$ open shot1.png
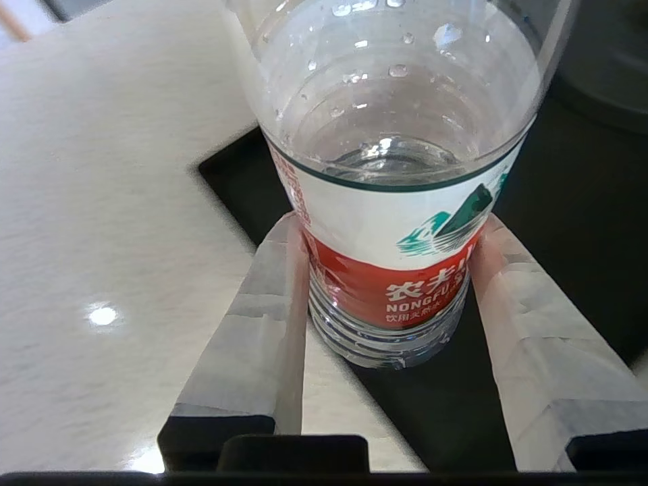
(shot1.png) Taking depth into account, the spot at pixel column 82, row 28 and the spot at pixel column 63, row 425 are 45.2cm apart.
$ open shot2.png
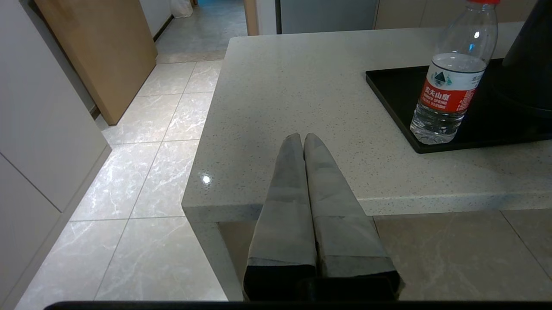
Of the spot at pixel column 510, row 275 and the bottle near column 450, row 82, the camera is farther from the spot at pixel column 510, row 275.
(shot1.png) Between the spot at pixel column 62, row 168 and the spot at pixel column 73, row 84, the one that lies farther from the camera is the spot at pixel column 73, row 84.
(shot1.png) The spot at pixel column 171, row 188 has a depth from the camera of 34.9cm.
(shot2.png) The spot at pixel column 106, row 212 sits 146.6cm from the camera.
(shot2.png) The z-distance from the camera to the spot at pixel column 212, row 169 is 44.3cm.
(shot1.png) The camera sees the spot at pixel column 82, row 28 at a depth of 51.9cm.
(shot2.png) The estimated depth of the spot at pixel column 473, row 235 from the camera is 119.2cm.
